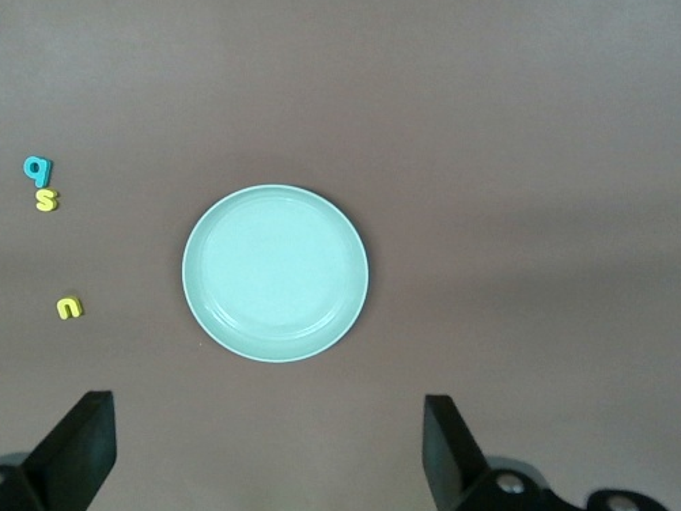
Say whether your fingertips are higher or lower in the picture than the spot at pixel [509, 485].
higher
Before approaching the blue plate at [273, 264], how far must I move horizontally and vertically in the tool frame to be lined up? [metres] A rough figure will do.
0.02 m left / 0.04 m down
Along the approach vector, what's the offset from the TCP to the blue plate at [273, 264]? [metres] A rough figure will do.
0.41 m
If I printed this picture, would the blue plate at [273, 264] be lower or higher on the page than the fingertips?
higher
